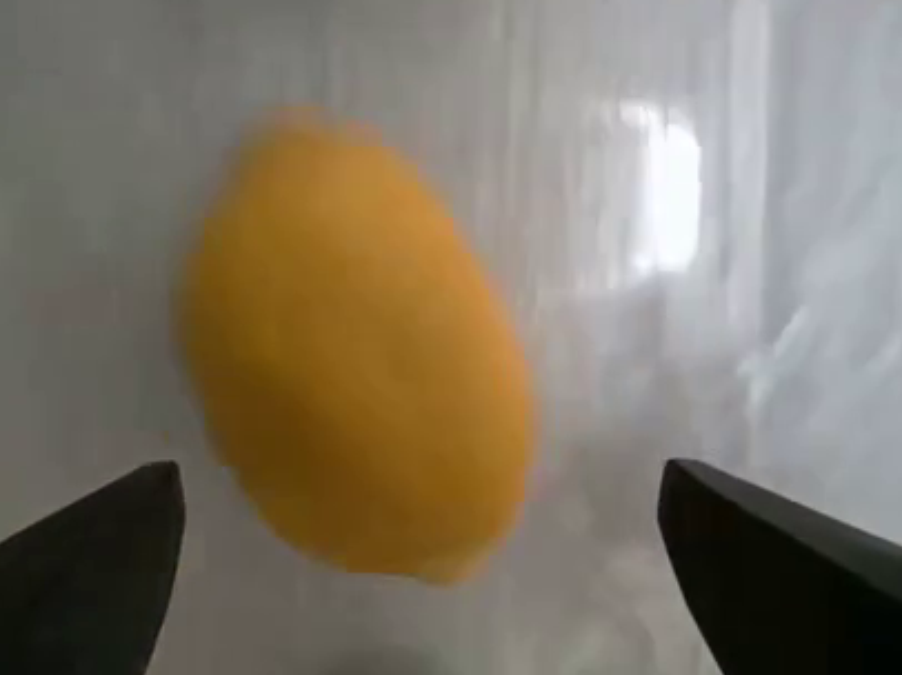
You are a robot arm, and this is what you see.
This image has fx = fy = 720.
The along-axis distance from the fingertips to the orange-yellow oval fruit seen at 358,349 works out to 0.051 m.
